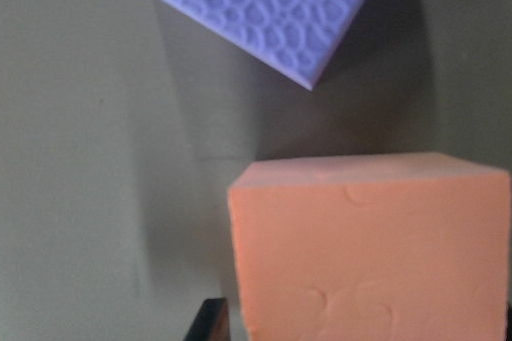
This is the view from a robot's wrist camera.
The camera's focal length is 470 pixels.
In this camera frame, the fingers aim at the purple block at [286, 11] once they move up.
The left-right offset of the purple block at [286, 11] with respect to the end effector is 1.7 centimeters left.
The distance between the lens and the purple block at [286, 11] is 9.6 centimeters.
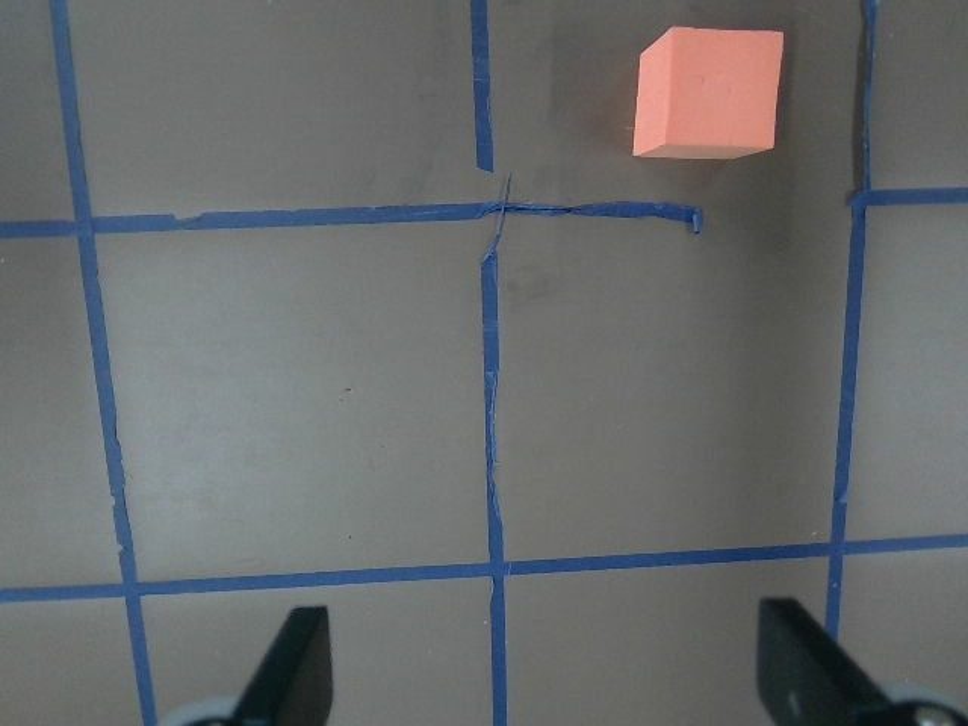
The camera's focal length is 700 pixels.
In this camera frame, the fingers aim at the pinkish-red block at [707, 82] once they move up.
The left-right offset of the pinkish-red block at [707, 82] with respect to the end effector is 10.2 centimeters right.
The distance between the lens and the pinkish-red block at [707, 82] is 37.0 centimeters.
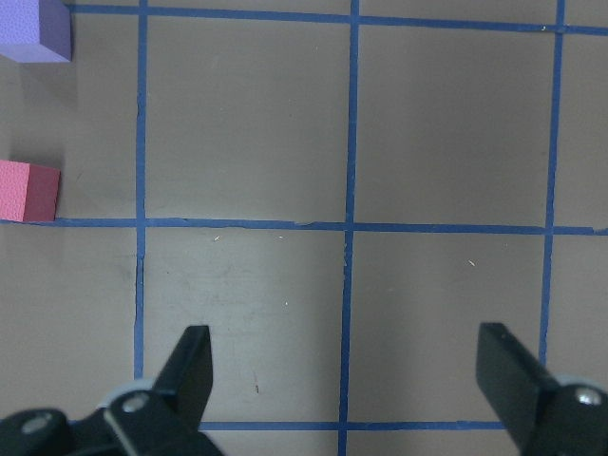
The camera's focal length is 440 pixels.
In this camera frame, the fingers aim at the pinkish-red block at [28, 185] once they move up.
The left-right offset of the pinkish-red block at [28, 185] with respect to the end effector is 30.3 centimeters left.
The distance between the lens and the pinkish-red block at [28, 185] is 44.7 centimeters.
